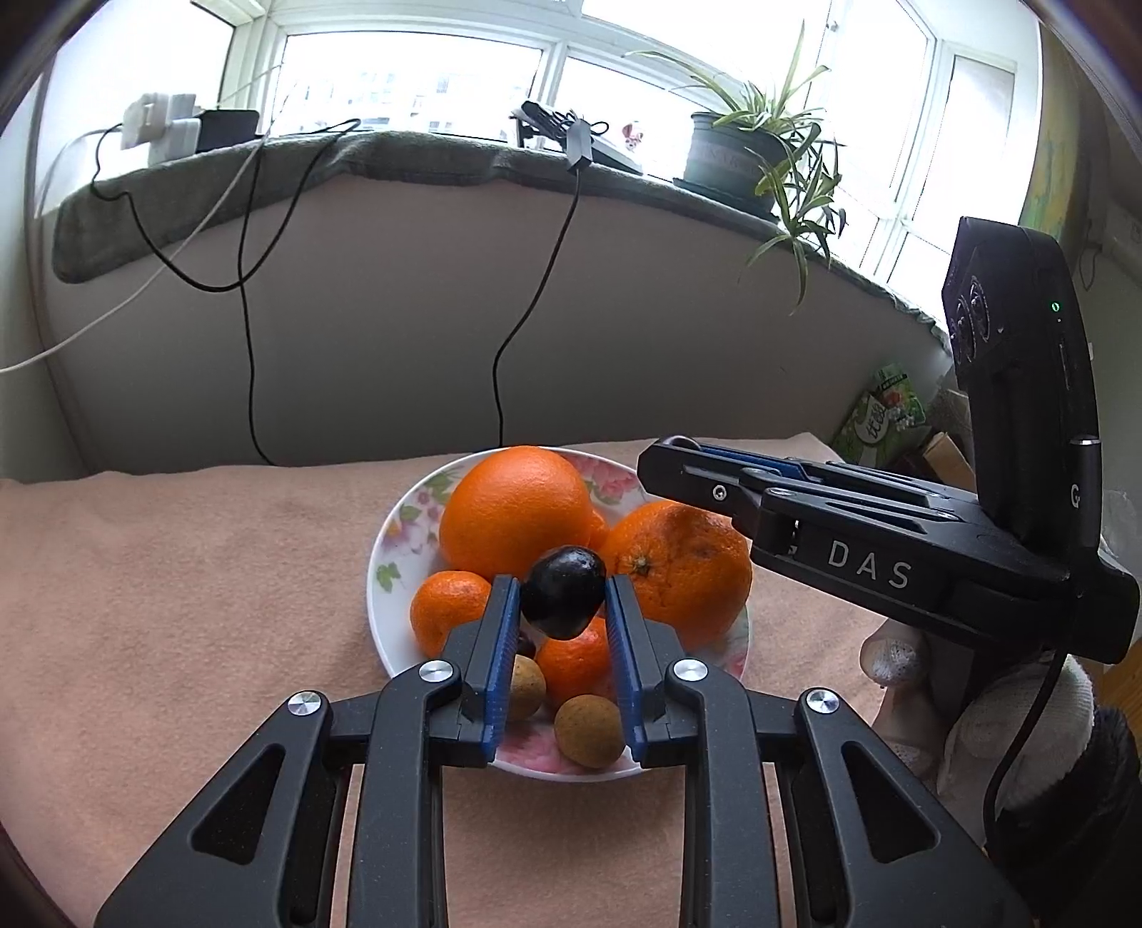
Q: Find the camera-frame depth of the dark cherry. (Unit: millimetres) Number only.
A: 114
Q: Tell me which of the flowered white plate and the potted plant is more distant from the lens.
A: potted plant
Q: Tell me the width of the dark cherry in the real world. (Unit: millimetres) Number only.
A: 22
